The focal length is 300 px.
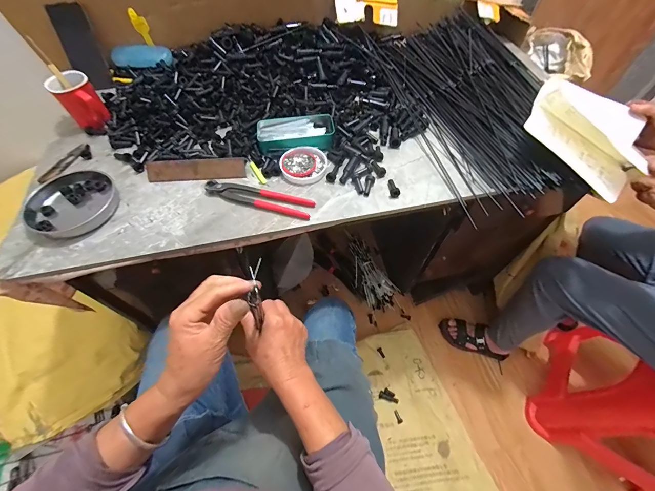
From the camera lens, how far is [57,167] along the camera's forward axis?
0.605m

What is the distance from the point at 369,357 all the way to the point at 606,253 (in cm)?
85.6

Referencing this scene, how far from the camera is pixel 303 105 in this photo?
0.656 meters

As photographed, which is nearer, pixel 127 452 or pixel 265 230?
pixel 127 452

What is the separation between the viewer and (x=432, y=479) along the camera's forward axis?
0.958m

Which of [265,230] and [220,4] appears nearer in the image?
[265,230]

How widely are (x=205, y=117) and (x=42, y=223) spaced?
0.364 metres

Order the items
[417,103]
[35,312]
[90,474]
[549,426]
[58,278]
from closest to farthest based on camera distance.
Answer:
[90,474], [58,278], [417,103], [35,312], [549,426]

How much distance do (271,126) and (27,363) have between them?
0.947 m

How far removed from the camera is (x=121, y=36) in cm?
80.3

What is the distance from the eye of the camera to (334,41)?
0.766 metres

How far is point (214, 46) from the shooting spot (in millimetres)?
730

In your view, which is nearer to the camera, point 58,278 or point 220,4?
point 58,278

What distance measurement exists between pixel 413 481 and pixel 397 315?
550 mm

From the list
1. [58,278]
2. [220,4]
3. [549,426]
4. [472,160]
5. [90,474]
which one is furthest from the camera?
[549,426]

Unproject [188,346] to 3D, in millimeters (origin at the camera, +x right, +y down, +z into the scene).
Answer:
(-135, 99, 288)

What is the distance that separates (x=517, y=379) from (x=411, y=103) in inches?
45.82

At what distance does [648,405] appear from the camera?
2.394ft

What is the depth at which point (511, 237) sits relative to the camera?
0.928m

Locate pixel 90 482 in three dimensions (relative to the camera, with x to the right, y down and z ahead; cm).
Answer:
(-22.2, 22.2, 27.6)

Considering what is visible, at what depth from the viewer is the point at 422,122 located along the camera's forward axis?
651 millimetres

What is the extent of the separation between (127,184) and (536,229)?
106.7cm

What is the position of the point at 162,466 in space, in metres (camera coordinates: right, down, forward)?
(-0.240, 0.322, 0.431)
